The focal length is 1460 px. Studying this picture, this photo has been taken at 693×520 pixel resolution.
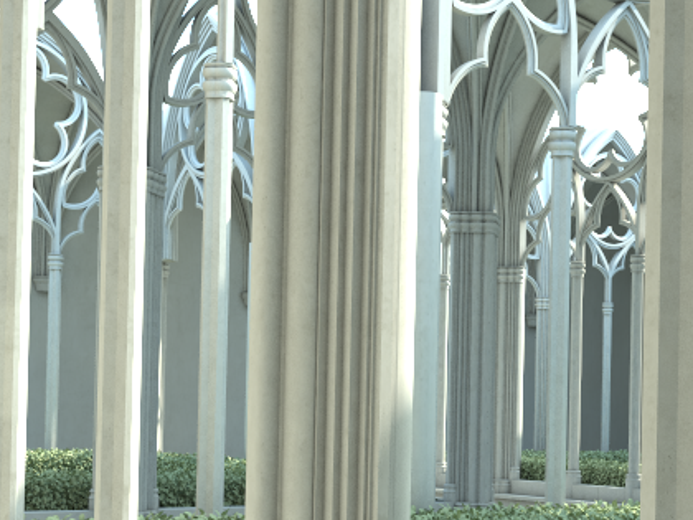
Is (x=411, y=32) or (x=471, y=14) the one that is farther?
(x=471, y=14)

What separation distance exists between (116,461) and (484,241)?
1144cm

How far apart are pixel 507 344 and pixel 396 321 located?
1896cm

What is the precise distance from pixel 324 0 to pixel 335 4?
43mm

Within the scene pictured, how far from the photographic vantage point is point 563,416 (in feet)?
39.7

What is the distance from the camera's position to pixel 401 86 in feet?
17.2

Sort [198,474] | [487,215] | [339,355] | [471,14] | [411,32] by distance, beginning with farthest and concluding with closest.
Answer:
[487,215]
[471,14]
[198,474]
[411,32]
[339,355]

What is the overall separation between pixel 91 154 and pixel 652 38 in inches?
981

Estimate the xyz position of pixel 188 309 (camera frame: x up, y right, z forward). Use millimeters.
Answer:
(-1016, -3200, 29874)

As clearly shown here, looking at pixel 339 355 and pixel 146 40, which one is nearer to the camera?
pixel 339 355

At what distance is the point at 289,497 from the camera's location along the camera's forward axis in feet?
16.5

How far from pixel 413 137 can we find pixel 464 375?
1222cm

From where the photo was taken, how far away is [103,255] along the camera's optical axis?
6.66m

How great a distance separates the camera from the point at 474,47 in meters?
17.5

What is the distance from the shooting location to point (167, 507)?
15612mm

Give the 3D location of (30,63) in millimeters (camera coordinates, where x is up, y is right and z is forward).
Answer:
(1025, -1660, 7864)

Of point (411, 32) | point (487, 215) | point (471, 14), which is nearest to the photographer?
point (411, 32)

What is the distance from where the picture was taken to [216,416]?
33.5ft

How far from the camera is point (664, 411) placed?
152 inches

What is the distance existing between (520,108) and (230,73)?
45.3ft

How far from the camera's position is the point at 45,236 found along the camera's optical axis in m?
28.0

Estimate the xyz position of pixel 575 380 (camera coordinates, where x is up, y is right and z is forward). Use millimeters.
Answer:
(-1875, 3564, 22661)
